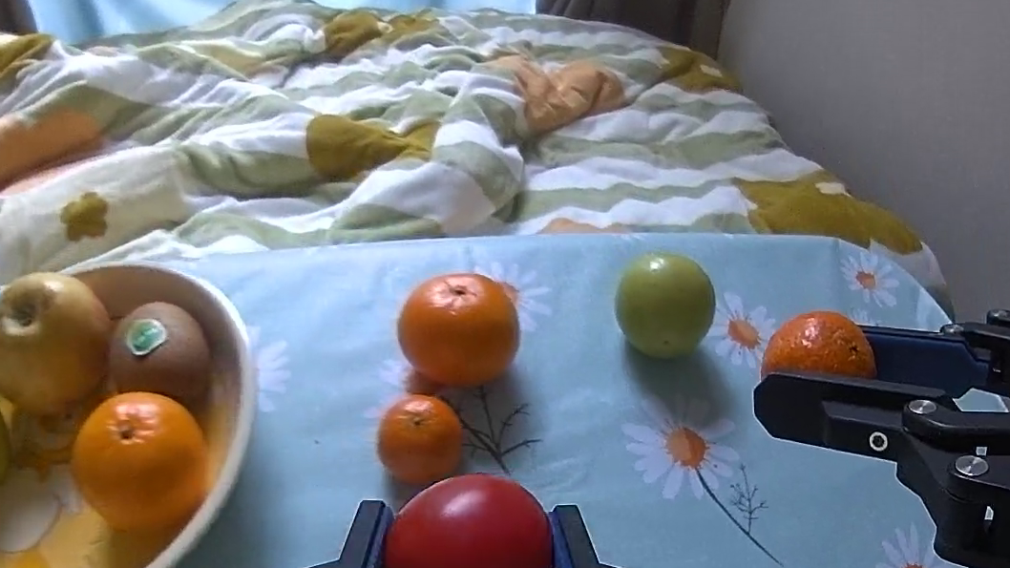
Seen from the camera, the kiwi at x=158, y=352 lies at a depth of 237 millimetres.
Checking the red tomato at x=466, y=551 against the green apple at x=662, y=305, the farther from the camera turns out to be the green apple.
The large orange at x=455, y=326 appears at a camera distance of 259 millimetres.
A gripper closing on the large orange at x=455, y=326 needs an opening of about 55 millimetres.
